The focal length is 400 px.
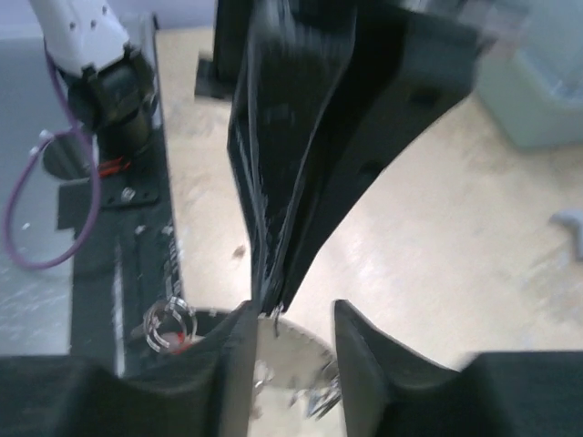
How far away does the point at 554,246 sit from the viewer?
494 mm

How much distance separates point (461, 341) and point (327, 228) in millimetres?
353

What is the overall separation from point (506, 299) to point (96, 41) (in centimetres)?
51.6

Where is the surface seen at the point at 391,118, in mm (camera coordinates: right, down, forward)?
(26, -26, 104)

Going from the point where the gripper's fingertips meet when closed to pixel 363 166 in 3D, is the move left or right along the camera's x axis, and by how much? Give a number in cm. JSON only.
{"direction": "right", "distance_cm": 2.0}

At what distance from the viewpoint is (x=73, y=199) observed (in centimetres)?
48.0

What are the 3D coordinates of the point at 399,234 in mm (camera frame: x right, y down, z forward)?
(135, 20, 489)

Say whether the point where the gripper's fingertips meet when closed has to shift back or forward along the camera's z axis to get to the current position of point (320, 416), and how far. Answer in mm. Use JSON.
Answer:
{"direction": "forward", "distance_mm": 228}

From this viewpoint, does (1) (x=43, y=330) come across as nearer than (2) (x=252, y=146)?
No

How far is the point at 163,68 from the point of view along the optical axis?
0.625 m

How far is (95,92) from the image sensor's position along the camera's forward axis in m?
0.401

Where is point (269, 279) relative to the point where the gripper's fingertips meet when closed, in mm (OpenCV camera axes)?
(-10, -4, 6)

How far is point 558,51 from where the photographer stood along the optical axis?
18.42 inches

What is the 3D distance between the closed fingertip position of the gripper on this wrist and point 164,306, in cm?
31.3

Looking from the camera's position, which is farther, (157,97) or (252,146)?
(157,97)

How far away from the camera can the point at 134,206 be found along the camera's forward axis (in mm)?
483

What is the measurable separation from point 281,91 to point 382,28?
1.08 inches

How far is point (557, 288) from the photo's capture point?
46.2cm

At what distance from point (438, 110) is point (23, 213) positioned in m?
0.509

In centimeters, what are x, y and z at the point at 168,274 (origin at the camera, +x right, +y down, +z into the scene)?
(-13.6, 6.2, 44.2)

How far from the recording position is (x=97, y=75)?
0.396 metres

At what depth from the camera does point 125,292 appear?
0.425 meters

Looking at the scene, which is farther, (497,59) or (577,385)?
(497,59)

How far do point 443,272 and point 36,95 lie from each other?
604 millimetres

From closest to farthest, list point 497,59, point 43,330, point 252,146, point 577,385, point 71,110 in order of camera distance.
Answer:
point 577,385 < point 252,146 < point 43,330 < point 71,110 < point 497,59

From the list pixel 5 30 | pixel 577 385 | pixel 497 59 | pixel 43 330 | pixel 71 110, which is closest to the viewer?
pixel 577 385

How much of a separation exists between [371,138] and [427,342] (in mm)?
367
